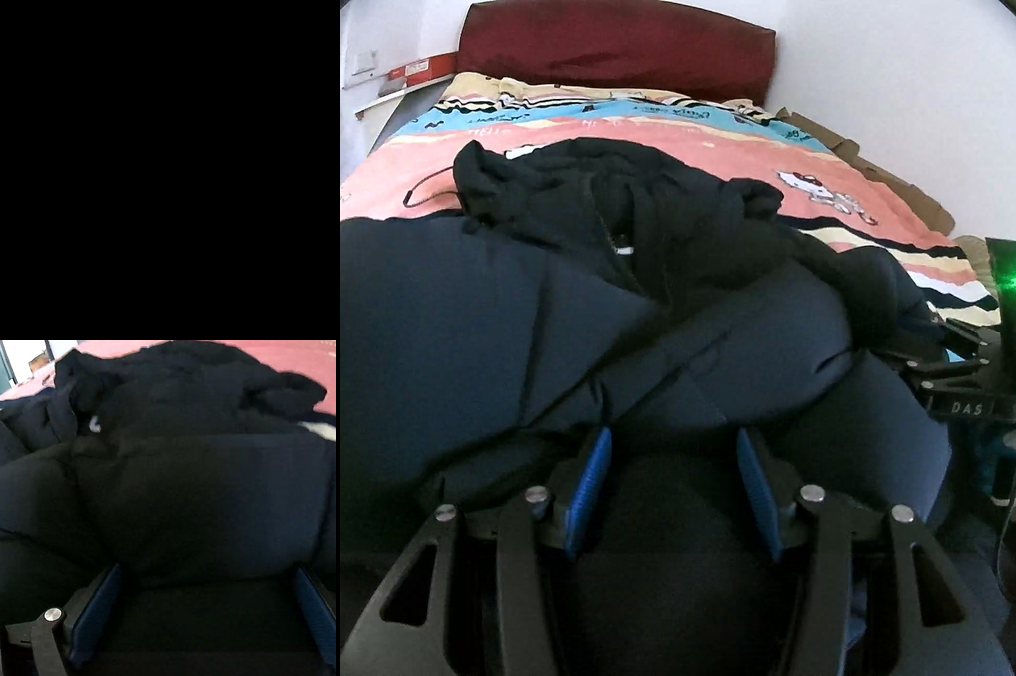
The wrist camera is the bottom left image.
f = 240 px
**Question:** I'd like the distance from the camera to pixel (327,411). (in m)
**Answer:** ~0.265 m

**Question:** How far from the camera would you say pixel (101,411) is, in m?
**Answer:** ~0.263 m

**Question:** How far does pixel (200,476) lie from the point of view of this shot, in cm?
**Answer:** ~10.2 cm

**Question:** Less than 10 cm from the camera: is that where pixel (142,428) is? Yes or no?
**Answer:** No

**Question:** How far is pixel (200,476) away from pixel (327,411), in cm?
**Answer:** ~28.8 cm

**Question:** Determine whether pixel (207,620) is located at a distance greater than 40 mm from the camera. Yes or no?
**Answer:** Yes

